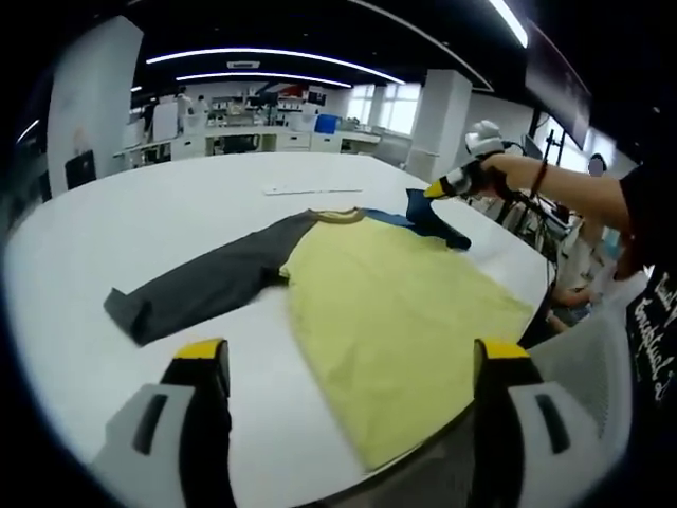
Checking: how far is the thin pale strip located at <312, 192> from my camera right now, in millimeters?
601 mm
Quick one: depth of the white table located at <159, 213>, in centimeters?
38.0 cm
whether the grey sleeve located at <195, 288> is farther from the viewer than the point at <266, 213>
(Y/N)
N
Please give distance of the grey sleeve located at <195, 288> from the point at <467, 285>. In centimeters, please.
42.5 cm
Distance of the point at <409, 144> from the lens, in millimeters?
2607 mm
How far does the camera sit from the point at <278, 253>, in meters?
0.336 m
